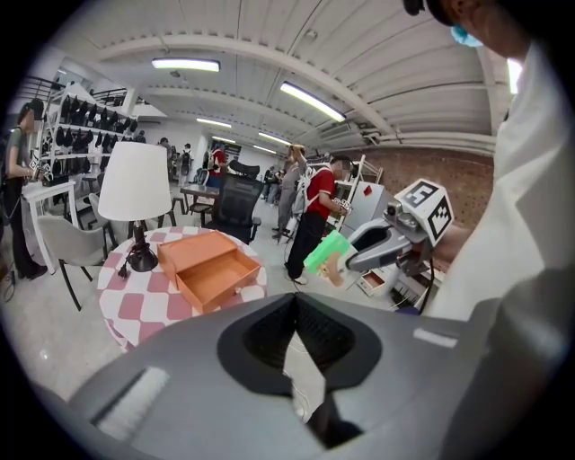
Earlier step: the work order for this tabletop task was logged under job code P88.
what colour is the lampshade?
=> White
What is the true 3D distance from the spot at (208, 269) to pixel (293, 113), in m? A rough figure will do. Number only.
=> 4.0
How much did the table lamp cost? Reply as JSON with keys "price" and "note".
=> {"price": null, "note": "can't tell the price from a photo"}
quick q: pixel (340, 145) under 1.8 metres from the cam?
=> nope
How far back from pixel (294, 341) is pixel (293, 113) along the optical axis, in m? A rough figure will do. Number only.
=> 2.0
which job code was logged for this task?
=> P88
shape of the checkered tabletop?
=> Round
